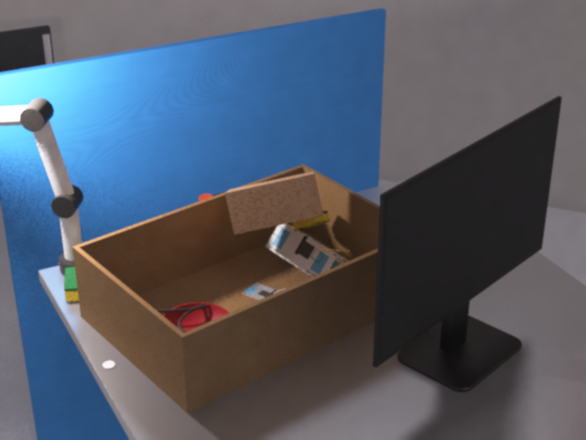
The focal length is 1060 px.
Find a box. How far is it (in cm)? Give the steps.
Pixel: (274, 203)
Opposite edges: (230, 212), (317, 193)
Apparent size = √((317 - 230)² + (212 - 193)²) = 89 px
True size ≈ 18.3 cm
Depth = focal length × true size / apparent size = 1060 × 18.3 / 89 = 218.0 cm
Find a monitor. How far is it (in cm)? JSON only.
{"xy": [461, 249], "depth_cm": 195.2}
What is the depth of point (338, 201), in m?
2.377
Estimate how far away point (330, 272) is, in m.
2.046
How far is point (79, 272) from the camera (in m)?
2.145
